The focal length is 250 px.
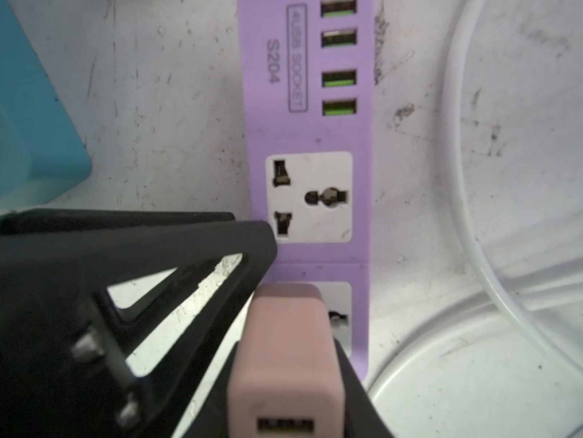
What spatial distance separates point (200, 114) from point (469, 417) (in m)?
0.217

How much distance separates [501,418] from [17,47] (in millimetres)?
316

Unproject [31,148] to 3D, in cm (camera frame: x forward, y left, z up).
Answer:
(10.6, 11.7, 3.0)

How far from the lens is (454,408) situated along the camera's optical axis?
0.147 meters

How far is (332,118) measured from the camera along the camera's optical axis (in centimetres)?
9.1

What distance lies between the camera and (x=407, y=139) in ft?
0.394

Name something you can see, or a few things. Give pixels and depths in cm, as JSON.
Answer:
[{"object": "purple power strip", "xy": [309, 130], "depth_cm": 9.3}, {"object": "pink plug", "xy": [285, 364], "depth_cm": 6.2}, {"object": "blue power strip", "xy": [14, 132], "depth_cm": 10.2}]

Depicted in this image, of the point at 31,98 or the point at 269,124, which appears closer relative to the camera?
the point at 269,124

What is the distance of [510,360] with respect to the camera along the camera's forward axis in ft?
0.453

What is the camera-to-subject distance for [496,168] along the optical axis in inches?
4.72

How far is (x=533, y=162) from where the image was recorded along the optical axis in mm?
118

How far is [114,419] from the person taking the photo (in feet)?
0.199

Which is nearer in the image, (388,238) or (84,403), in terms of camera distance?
(84,403)

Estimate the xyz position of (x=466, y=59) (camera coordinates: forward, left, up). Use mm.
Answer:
(111, -79, 67)

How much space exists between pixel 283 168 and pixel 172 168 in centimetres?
7.1

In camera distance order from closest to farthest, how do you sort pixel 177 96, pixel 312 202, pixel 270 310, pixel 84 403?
1. pixel 84 403
2. pixel 270 310
3. pixel 312 202
4. pixel 177 96

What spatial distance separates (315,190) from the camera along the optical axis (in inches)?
3.85

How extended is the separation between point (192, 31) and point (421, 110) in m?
0.116
